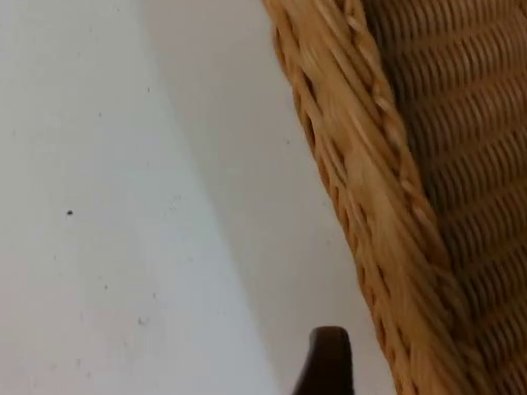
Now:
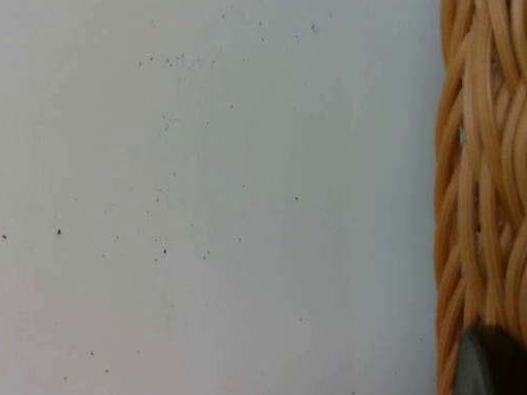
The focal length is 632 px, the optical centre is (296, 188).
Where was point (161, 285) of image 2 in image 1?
out of view
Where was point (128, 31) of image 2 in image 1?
out of view
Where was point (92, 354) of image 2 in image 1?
out of view
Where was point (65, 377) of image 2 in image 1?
out of view
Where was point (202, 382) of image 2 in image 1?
out of view
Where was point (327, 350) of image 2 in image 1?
out of view
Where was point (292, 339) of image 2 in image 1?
out of view
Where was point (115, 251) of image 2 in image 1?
out of view
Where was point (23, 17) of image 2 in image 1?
out of view
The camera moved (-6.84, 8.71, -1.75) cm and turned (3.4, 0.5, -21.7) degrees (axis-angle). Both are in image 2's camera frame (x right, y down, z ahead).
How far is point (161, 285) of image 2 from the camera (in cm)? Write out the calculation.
Match in image 1: out of view, so can't triangulate
Depth ≈ 20.1 cm
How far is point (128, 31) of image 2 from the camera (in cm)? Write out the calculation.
Match in image 1: out of view, so can't triangulate
Depth ≈ 19.3 cm
